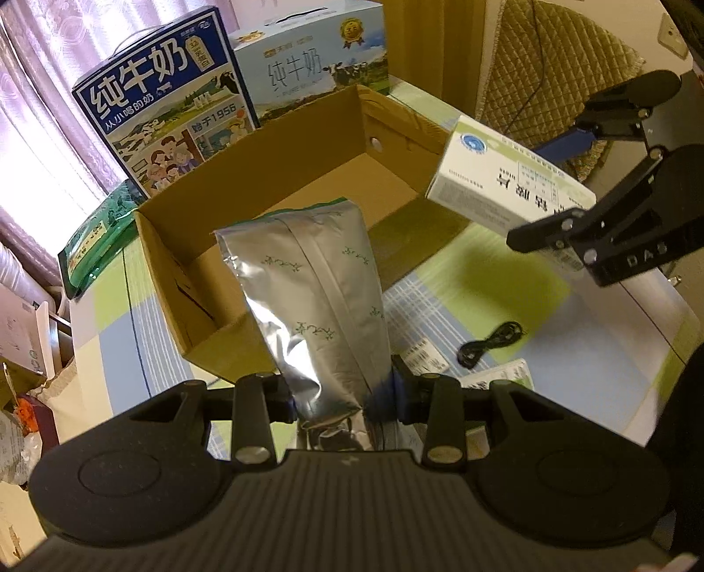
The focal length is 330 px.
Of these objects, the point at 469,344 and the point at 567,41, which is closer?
the point at 469,344

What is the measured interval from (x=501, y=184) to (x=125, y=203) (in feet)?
1.807

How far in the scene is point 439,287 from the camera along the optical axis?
376 mm

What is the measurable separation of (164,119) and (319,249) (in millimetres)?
418

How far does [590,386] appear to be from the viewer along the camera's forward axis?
0.283 meters

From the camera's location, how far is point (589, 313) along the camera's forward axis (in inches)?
12.84

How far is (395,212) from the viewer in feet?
0.875

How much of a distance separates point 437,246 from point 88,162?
1.400m

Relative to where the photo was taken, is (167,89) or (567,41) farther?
(567,41)

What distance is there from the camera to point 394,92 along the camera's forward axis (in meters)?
0.588

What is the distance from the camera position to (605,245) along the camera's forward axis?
0.352 ft

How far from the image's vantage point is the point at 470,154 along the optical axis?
0.174 metres

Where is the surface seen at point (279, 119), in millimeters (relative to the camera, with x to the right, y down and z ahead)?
(-86, -199, 361)

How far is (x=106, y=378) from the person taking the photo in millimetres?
356

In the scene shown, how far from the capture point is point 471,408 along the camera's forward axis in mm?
89

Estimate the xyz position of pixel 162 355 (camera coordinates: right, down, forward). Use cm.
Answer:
(-24.3, 9.6, 36.9)

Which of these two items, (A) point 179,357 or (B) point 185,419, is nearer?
(B) point 185,419

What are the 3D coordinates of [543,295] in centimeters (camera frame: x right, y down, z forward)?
(23.5, 1.7, 34.9)

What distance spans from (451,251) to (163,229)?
1.193 feet

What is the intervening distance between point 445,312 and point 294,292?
0.899ft

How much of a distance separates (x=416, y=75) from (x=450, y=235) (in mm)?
634

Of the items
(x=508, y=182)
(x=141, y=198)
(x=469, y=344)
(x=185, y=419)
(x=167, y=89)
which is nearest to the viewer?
(x=185, y=419)

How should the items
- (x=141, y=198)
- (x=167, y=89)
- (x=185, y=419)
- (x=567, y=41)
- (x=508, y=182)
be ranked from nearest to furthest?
1. (x=185, y=419)
2. (x=508, y=182)
3. (x=167, y=89)
4. (x=141, y=198)
5. (x=567, y=41)
